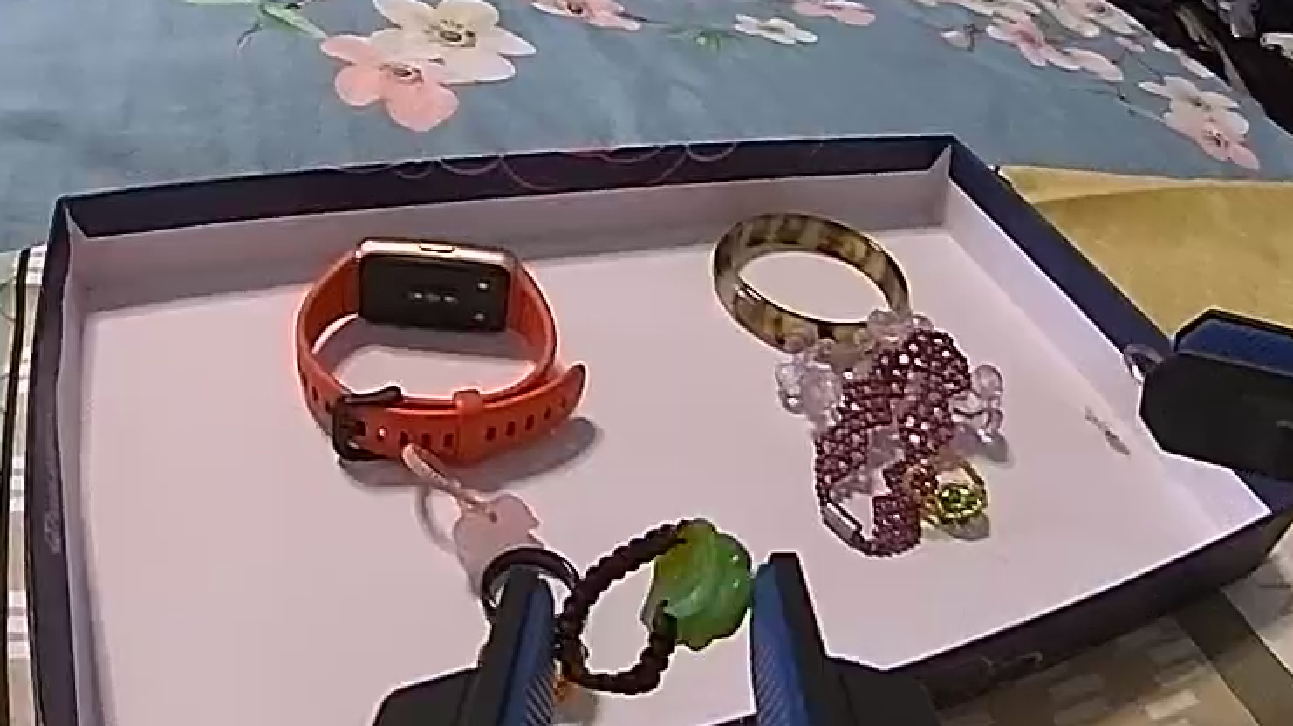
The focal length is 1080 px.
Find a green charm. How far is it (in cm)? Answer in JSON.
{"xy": [698, 583], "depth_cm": 12.5}
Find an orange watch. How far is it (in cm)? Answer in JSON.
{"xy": [396, 285], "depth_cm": 27.8}
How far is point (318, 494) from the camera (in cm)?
23.7
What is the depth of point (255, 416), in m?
0.252
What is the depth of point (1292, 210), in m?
0.460
